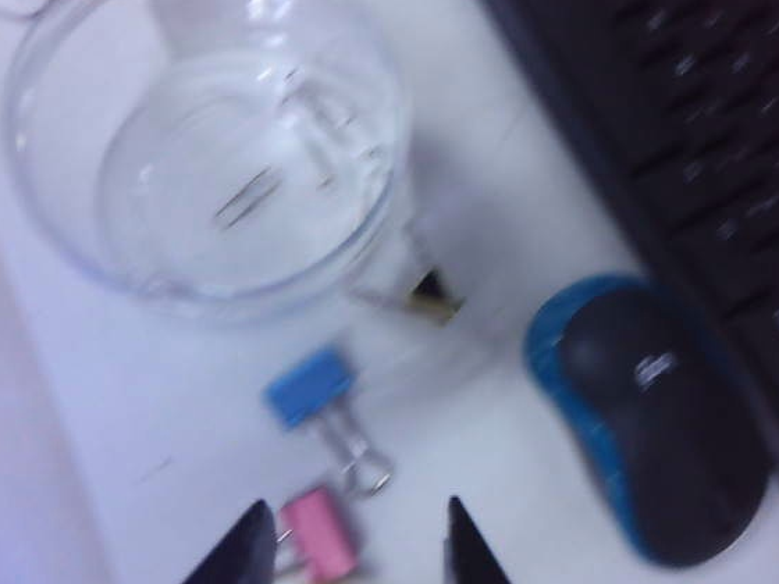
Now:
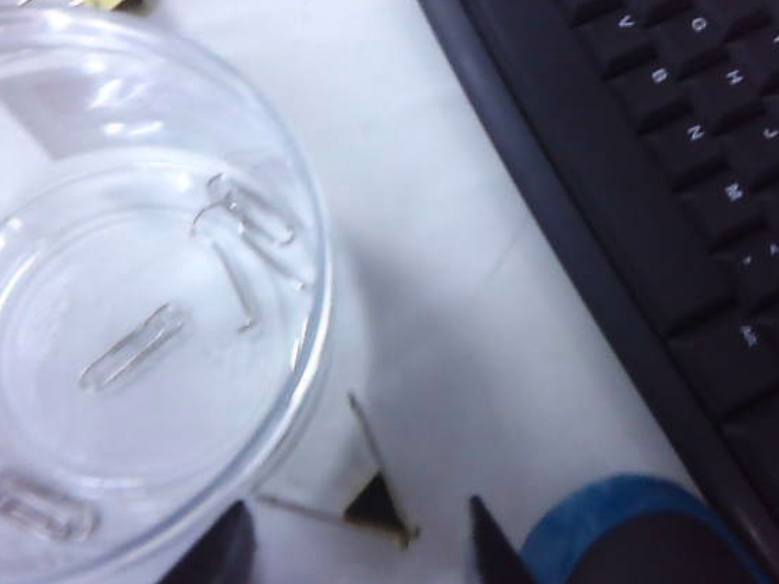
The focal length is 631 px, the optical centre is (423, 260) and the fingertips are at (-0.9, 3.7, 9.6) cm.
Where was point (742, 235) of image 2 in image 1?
[686, 100]
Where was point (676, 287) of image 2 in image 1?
[638, 140]
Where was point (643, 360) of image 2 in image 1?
[615, 195]
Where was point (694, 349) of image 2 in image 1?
[649, 182]
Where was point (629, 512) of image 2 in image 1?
[600, 292]
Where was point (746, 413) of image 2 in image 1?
[688, 228]
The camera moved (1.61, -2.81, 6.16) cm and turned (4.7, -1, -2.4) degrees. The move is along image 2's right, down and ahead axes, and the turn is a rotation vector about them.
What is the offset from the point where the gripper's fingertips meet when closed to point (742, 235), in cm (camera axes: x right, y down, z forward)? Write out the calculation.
Match in image 1: (686, 100)
Lens distortion: small
Corrected for the turn = (686, 100) rotated by (-4.7, 1, 2.4) degrees = (700, 164)
Parallax in y = 164 - 235 = -71 px
Pixels from centre = 164 - 260 = -96 px
Depth = (focal length × move down - pixels from centre × move ahead) / parallax = (631 × (-2.81) - (-96) × 6.16) / (-71) = (-1773.11 - (-591.36)) / (-71) = -1181.75 / (-71) = 16.6 cm
Right of the camera = (x - centre x) × depth / focal length = (742 - 423) × 16.6 / 631 = 8.4 cm
Down from the camera = (y - centre y) × depth / focal length = (235 - 260) × 16.6 / 631 = -0.7 cm
Offset = (right, down, depth) - fingertips = (8.4, -0.7, 16.6) - (-0.9, 3.7, 9.6) = (9.3, -4.4, 7.0) cm
If I closed now, would that point be between the fingertips? no
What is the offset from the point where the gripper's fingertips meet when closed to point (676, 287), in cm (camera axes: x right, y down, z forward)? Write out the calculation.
Match in image 1: (638, 140)
Lens distortion: small
Corrected for the turn = (638, 140) rotated by (-4.7, 1, 2.4) degrees = (652, 202)
Parallax in y = 202 - 287 = -85 px
Pixels from centre = 202 - 260 = -58 px
Depth = (focal length × move down - pixels from centre × move ahead) / parallax = (631 × (-2.81) - (-58) × 6.16) / (-85) = (-1773.11 - (-357.28)) / (-85) = -1415.83 / (-85) = 16.7 cm
Right of the camera = (x - centre x) × depth / focal length = (676 - 423) × 16.7 / 631 = 6.7 cm
Down from the camera = (y - centre y) × depth / focal length = (287 - 260) × 16.7 / 631 = 0.7 cm
Offset = (right, down, depth) - fingertips = (6.7, 0.7, 16.7) - (-0.9, 3.7, 9.6) = (7.6, -3.0, 7.1) cm
If I closed now, would that point be between the fingertips? no
